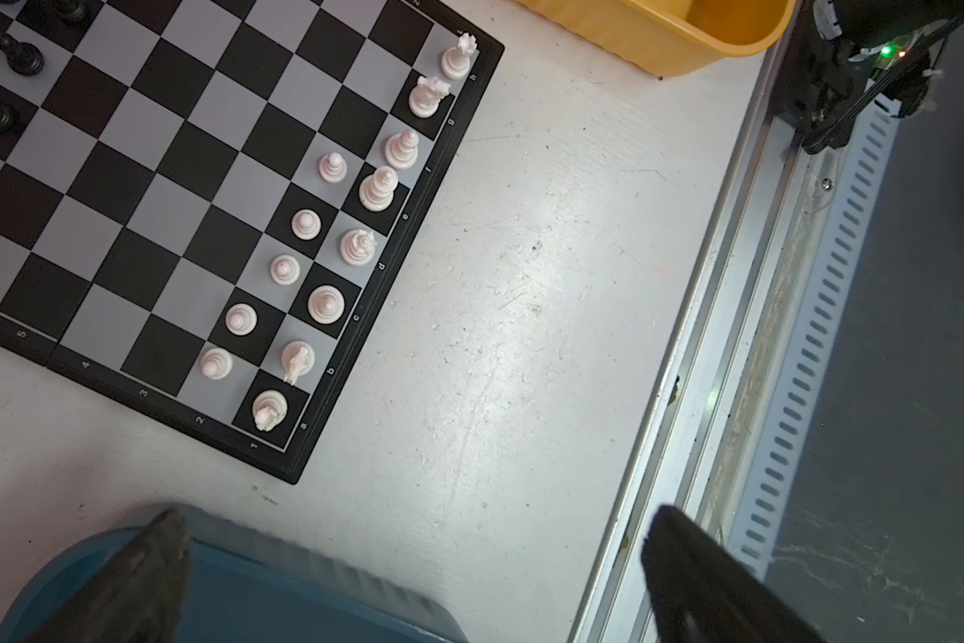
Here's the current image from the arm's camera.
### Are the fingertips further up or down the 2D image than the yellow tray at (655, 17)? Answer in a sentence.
In the 2D image, the fingertips appear further down.

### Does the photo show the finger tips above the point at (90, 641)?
Yes.

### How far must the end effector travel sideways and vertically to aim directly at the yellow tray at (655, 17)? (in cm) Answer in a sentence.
The end effector points straight at the yellow tray after shifting 15 cm to the right and 8 cm up.

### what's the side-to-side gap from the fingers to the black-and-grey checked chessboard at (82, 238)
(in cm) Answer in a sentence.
Centering the tool tip on the black-and-grey checked chessboard at (82, 238) calls for a sideways translation of 17 cm to the left.

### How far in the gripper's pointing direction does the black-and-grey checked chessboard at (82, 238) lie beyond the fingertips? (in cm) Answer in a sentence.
The approach-axis offset between the TCP and the black-and-grey checked chessboard at (82, 238) is 18 cm.

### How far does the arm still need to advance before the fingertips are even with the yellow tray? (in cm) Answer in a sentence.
The axial distance from the jaws to the yellow tray is 25 cm.

